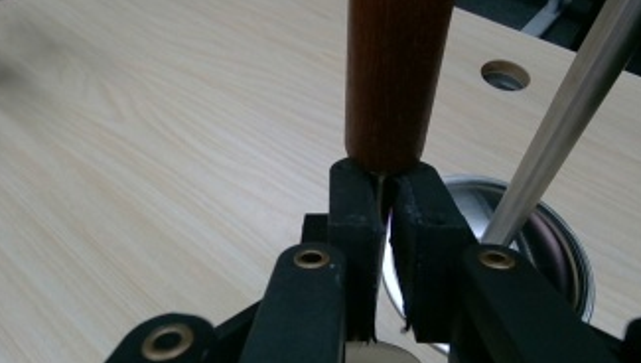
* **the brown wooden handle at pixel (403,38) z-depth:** 0.077 metres
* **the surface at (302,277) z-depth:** 0.069 metres
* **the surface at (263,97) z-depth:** 0.409 metres
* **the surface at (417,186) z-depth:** 0.093 metres
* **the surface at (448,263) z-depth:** 0.078 metres
